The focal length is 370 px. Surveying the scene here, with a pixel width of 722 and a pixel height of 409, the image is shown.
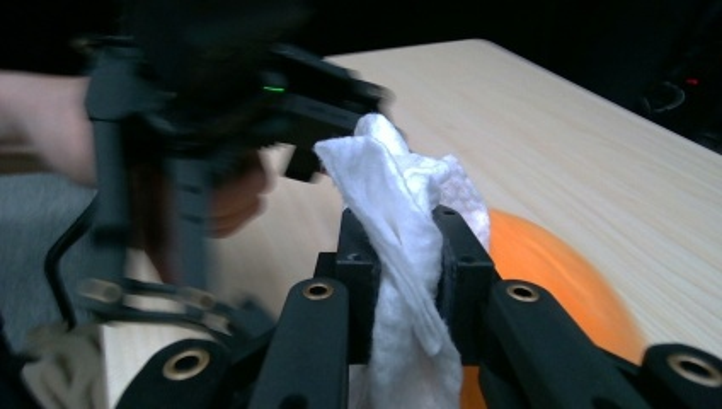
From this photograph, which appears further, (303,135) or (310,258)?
(310,258)

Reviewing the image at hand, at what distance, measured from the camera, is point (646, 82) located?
1.465 m

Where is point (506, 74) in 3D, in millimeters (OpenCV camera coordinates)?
(215, -191, 542)

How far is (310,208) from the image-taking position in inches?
11.75

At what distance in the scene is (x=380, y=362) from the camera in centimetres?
7.4

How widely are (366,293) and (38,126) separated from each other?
0.167 meters

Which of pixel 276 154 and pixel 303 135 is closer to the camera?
pixel 303 135

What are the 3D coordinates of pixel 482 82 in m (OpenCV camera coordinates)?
(0.170, -0.169, 0.513)

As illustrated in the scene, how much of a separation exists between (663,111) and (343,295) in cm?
194.4

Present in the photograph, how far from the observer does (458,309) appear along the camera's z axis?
0.074 metres

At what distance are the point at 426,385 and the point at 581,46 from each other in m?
1.726

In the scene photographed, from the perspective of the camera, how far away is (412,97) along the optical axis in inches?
18.11

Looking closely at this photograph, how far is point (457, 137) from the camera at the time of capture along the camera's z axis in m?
0.397

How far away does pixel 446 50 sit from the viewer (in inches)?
23.54

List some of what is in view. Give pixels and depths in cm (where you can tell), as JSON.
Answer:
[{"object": "ball", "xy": [545, 264]}, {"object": "crumpled white wipe", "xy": [392, 188], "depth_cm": 8.3}]

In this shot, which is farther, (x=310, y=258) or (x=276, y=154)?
(x=276, y=154)

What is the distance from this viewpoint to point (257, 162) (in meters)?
0.169

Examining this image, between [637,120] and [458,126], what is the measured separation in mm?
249
